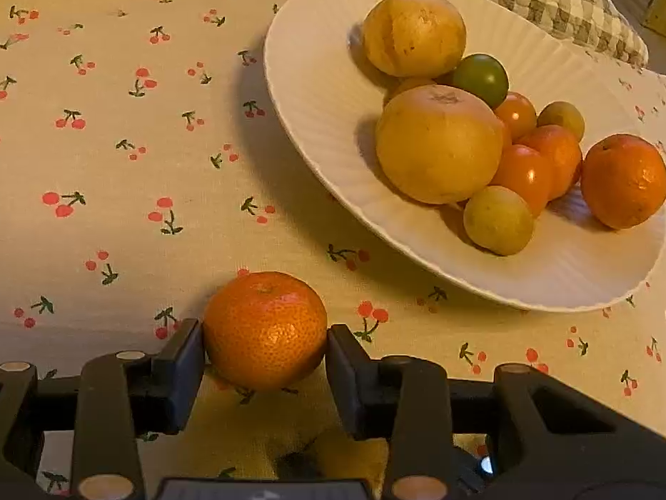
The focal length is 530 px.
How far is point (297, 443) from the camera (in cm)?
16.4
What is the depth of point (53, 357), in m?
0.166
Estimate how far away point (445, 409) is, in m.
0.078
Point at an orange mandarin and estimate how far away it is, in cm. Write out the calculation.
Pixel: (263, 328)
Edge pixels: (264, 271), (264, 391)
Size in pixels = 391 - 271 = 120 px
True size ≈ 3.4 cm
Depth = focal length × true size / size in pixels = 530 × 3.4 / 120 = 15.0 cm
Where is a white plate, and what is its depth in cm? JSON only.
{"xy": [323, 123], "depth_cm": 21.1}
